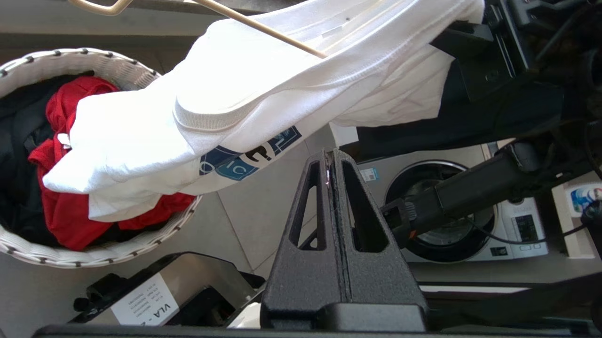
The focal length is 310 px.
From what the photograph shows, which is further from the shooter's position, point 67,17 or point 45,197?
point 67,17

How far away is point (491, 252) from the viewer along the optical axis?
1.343 m

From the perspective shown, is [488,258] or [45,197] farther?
[488,258]

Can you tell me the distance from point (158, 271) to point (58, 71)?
1.348ft

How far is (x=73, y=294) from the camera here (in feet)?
2.242

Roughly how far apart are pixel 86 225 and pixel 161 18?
0.614 meters

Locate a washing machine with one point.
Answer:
[461,235]

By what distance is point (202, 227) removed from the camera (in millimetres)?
996

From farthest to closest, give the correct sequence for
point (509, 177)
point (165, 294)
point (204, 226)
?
point (204, 226) > point (165, 294) > point (509, 177)

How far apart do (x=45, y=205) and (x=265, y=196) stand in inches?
31.64

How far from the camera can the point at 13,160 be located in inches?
17.67

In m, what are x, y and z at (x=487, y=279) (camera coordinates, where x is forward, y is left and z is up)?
(1.414, -0.872, -0.500)

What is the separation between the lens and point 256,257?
113.0 centimetres

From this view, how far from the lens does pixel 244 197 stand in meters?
1.154

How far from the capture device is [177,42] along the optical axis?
101.6 cm

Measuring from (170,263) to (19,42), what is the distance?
61.0 cm

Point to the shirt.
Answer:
(244, 89)

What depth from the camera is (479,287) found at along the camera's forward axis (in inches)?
55.67

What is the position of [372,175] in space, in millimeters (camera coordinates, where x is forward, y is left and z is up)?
(1526, -356, -14)

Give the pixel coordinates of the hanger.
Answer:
(263, 29)
